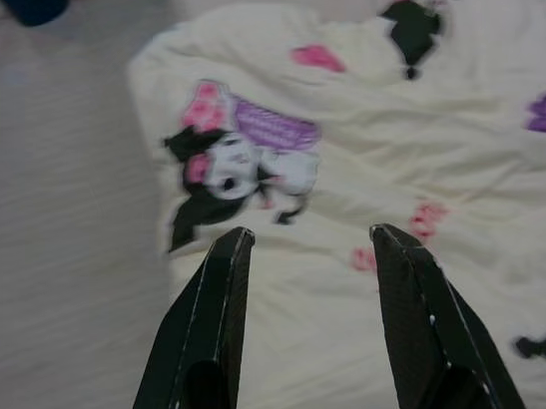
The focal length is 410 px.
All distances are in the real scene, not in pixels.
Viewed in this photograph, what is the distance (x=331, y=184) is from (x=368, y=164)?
0.171ft

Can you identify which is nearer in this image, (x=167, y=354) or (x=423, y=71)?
(x=167, y=354)

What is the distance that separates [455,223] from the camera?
0.41 m

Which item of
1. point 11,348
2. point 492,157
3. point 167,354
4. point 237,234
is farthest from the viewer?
point 11,348

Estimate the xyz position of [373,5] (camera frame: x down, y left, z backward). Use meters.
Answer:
(-0.315, -0.159, -0.645)

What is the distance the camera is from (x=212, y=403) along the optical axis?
2.91 inches

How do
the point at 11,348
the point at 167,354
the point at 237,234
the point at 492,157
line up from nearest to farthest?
the point at 167,354 → the point at 237,234 → the point at 492,157 → the point at 11,348

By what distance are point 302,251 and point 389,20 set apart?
0.35 meters

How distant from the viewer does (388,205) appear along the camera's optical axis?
42.7 cm

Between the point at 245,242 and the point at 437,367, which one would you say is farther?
the point at 245,242

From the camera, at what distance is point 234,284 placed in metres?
0.08

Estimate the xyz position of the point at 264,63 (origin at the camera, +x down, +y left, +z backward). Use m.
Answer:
(-0.181, 0.012, -0.528)

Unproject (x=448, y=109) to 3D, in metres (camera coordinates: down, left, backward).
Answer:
(-0.115, -0.212, -0.492)

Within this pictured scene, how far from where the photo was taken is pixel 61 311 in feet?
3.09

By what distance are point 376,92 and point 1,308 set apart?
0.98 meters

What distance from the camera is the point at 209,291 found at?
3.13 inches

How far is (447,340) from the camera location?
0.07m

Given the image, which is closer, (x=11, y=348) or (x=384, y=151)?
(x=384, y=151)

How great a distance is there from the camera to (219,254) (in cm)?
8.9

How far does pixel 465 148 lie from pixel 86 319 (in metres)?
0.85

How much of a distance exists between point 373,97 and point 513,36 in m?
0.23

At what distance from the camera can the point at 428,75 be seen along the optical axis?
1.703 feet

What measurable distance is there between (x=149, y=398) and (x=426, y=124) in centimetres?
45.0
